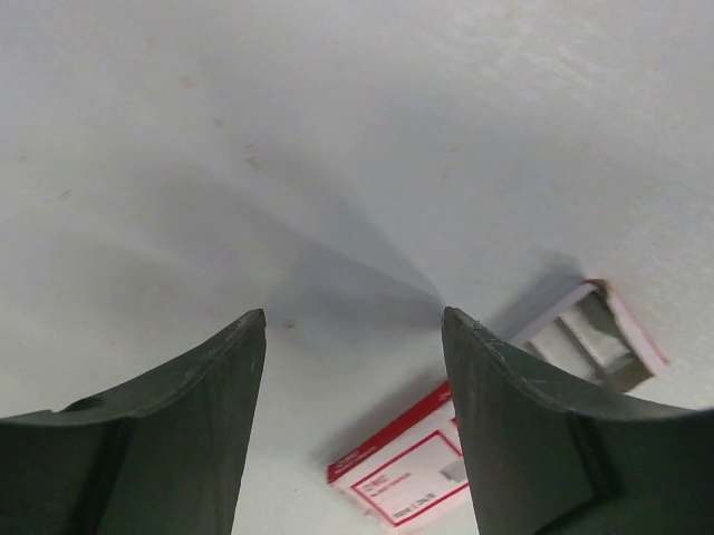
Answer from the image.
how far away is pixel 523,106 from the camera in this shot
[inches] 5.1 in.
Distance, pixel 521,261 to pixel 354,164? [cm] 6.3 cm.
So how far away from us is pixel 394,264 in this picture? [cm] 14.6 cm.
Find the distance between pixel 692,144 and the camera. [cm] 13.1 cm.
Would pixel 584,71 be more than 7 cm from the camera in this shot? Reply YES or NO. YES.
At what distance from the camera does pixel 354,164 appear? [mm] 137 mm.
